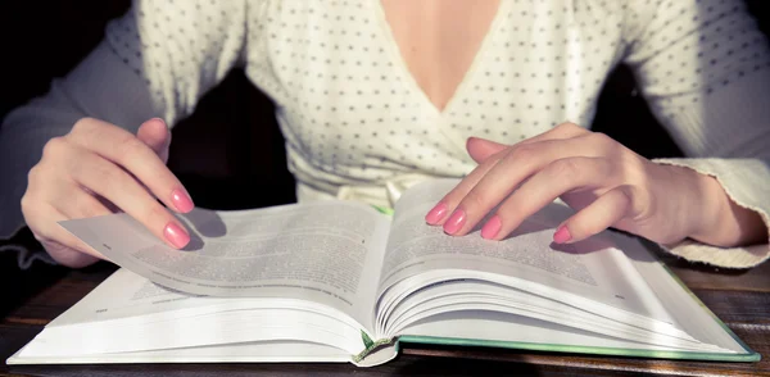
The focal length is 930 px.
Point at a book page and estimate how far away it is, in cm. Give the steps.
Location: (257, 253)
Edges: (62, 225), (380, 258)
Size in pixels = sqrt((380 - 62)^2 + (258 - 225)^2) = 320 px
Real size: about 15.5 cm
Distance = focal length * real size / size in pixels = 930 * 15.5 / 320 = 45.0 cm
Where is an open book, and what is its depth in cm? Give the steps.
Location: (372, 293)
Edges: (28, 344), (757, 354)
Size in pixels = sqrt((757 - 28)^2 + (354 - 344)^2) = 729 px
Real size: about 32.4 cm
Distance = focal length * real size / size in pixels = 930 * 32.4 / 729 = 41.3 cm
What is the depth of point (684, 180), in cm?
48.9
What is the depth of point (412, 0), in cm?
62.4
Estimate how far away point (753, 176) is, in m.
0.510
